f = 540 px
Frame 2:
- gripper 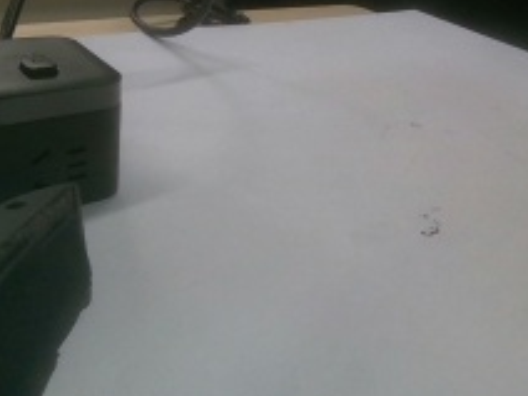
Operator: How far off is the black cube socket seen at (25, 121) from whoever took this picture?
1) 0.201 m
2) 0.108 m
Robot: 1) 0.201 m
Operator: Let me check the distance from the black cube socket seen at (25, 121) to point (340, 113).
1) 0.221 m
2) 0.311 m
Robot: 1) 0.221 m
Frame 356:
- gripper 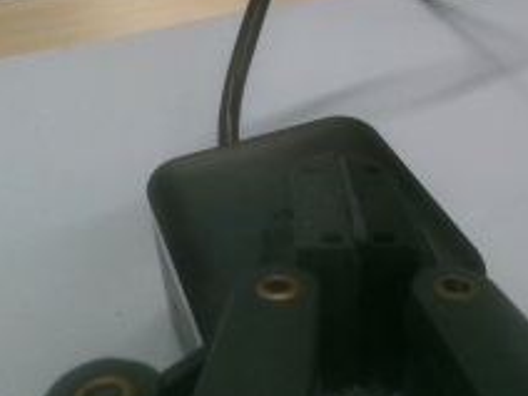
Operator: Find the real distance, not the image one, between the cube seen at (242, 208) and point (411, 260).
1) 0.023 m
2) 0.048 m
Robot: 2) 0.048 m
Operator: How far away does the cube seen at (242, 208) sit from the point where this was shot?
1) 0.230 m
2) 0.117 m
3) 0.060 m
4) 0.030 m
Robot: 2) 0.117 m
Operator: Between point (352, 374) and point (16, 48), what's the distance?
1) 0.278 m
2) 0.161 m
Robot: 1) 0.278 m
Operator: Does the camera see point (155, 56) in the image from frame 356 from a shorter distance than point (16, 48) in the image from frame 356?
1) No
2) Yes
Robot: 2) Yes
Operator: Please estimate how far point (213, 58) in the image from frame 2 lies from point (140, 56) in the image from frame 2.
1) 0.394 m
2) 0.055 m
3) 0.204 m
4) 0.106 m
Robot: 2) 0.055 m
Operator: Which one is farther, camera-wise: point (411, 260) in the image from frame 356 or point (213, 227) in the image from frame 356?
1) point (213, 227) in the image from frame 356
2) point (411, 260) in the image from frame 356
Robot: 1) point (213, 227) in the image from frame 356
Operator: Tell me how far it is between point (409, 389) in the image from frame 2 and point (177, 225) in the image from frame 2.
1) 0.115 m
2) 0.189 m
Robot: 1) 0.115 m
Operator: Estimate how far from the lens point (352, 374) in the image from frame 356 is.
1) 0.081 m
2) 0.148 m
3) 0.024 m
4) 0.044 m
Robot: 1) 0.081 m
